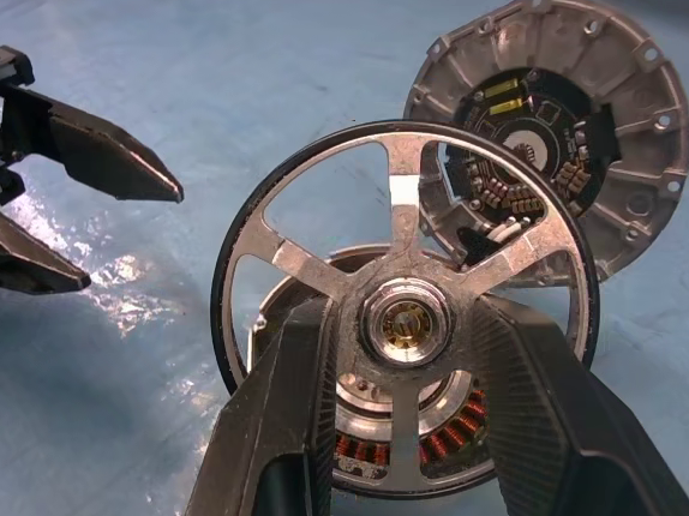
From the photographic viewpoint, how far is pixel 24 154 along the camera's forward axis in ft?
0.604

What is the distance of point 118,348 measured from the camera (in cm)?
20.0

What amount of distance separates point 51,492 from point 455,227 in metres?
0.169

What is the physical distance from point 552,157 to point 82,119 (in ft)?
0.531

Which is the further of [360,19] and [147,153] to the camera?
[360,19]

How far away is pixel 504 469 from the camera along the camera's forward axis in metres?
0.076

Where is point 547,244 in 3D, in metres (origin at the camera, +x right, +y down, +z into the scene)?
(0.043, -0.003, 0.099)

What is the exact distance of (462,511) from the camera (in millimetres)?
152

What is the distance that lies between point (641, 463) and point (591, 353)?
0.049m

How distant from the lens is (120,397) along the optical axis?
0.605 feet

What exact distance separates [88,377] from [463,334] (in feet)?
0.531

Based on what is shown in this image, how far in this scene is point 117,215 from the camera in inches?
10.08

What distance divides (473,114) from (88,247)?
19.6 centimetres

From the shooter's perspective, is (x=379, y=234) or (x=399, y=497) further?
(x=379, y=234)

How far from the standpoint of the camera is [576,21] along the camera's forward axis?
0.414 feet

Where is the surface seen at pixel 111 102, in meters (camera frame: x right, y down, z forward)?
(-0.166, -0.111, 0.337)

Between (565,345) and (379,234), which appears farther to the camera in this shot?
(379,234)

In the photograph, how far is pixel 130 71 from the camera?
0.367m

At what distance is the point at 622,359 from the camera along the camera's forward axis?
0.186 m

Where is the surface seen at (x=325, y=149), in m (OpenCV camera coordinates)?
(-0.004, -0.023, 0.102)

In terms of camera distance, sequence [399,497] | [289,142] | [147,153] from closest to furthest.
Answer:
[399,497] → [147,153] → [289,142]

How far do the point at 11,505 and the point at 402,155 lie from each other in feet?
0.570

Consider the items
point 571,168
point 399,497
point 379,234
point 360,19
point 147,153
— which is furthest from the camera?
point 360,19
